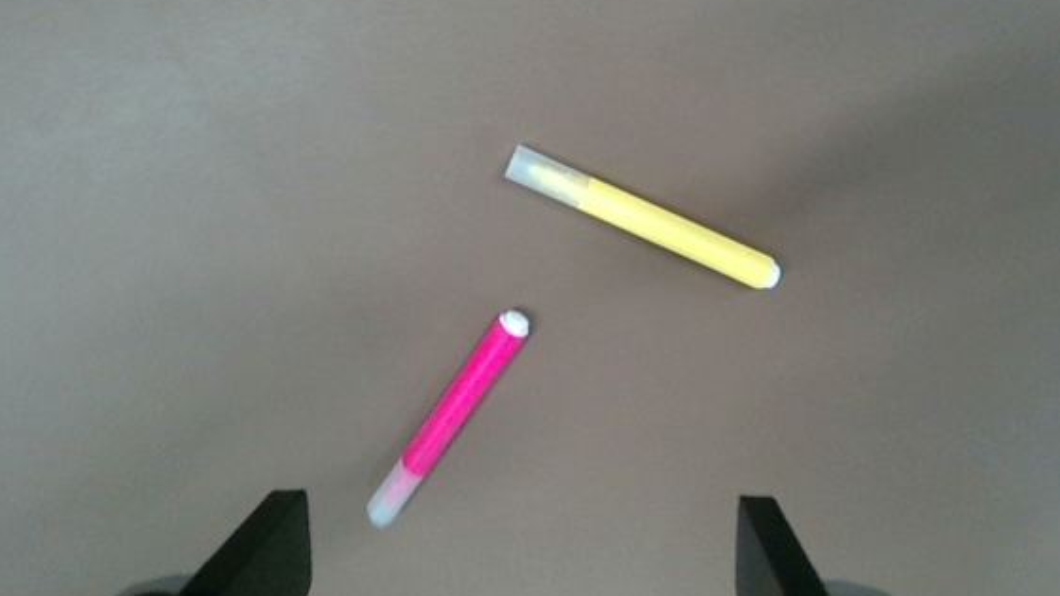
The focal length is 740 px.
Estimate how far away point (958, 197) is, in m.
0.334
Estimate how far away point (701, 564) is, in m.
0.394
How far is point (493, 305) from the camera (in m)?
0.347
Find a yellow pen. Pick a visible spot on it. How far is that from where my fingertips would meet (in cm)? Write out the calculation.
Where the fingertips would meet: pixel (529, 513), depth ≈ 16.4 cm
Yellow pen: pixel (529, 169), depth ≈ 31.9 cm
Forward = object depth - fingertip depth = 31.9 - 16.4 = 15.5 cm
Right of the fingertips ≈ -1.0 cm
Down from the fingertips ≈ -9.3 cm
Total distance = sqrt(forward^2 + right^2 + down^2) = sqrt(15.5^2 + (-1.0)^2 + (-9.3)^2) = 18.1 cm
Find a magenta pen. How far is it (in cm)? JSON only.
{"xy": [500, 347], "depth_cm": 34.5}
